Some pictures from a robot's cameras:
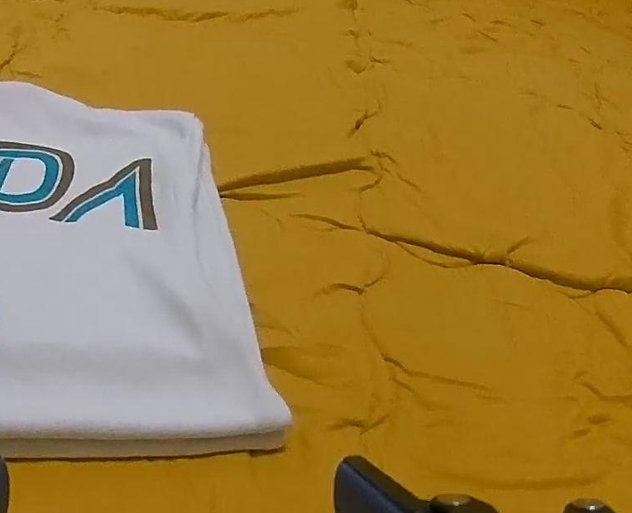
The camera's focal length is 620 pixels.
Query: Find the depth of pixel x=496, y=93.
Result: approx. 749 mm
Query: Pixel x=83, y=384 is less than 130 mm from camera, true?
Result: no
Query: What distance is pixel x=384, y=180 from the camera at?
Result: approx. 579 mm
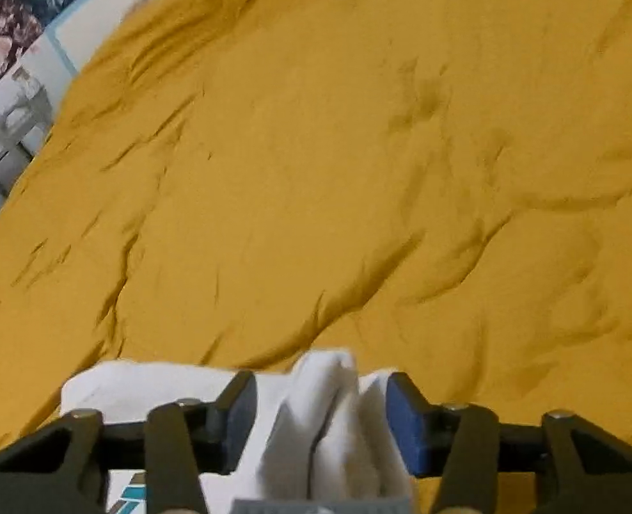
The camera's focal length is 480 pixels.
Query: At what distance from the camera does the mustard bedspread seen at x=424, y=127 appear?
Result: approx. 349 mm
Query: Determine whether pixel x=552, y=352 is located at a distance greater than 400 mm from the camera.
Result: no
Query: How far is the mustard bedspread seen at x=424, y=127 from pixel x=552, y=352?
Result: approx. 221 mm
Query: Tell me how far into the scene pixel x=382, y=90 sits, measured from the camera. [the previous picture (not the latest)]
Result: approx. 698 mm
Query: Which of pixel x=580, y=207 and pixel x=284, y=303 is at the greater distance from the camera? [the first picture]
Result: pixel x=580, y=207
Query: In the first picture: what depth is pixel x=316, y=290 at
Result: approx. 455 mm
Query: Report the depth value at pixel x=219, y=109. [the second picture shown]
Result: approx. 768 mm
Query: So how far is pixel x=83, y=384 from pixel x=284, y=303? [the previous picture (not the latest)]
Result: approx. 165 mm
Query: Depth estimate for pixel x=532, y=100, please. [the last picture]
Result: approx. 301 mm
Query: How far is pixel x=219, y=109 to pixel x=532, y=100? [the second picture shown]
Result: approx. 579 mm
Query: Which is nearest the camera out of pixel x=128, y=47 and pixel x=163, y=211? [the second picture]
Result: pixel x=163, y=211
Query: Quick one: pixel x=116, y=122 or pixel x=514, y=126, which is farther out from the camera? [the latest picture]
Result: pixel x=116, y=122
